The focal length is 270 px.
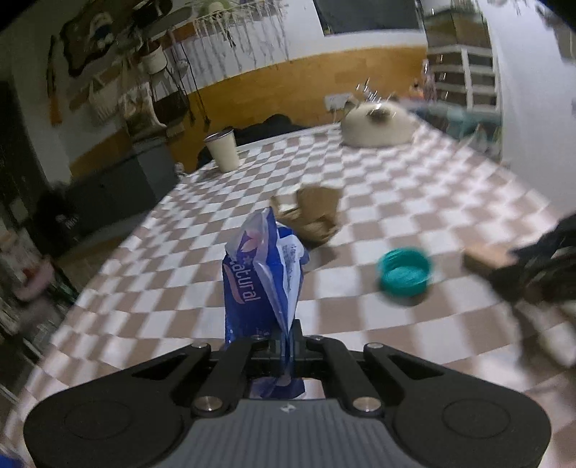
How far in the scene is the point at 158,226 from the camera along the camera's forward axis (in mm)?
500

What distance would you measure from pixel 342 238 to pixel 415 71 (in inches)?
60.19

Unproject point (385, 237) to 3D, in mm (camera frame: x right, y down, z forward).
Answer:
(107, -27, 284)

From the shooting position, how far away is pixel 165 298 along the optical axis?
29.9 cm

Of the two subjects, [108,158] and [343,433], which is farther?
[108,158]

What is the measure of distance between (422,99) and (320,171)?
3.550 feet

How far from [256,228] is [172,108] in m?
1.639

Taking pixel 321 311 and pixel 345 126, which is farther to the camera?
pixel 345 126

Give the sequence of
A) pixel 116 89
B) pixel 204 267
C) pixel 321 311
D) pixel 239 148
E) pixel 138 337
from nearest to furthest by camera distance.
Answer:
pixel 321 311
pixel 138 337
pixel 204 267
pixel 239 148
pixel 116 89

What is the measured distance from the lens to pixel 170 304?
0.938 feet

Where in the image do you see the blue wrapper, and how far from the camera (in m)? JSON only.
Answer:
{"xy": [265, 274], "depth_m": 0.127}

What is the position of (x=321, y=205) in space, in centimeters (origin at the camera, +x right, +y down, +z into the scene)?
(3.7, -6.3, 29.3)

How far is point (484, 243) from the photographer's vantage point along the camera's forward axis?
0.230m

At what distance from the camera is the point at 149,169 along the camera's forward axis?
1304 millimetres

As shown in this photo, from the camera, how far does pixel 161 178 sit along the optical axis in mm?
1398

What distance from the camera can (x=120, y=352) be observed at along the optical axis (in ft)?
0.781

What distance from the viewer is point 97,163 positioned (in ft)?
5.155

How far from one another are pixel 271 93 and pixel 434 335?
154.3 cm
